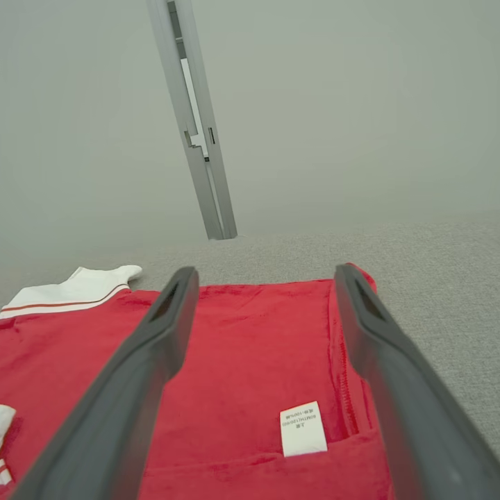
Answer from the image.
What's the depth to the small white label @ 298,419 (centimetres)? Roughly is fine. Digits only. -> 22
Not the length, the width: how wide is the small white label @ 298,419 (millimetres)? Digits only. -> 26
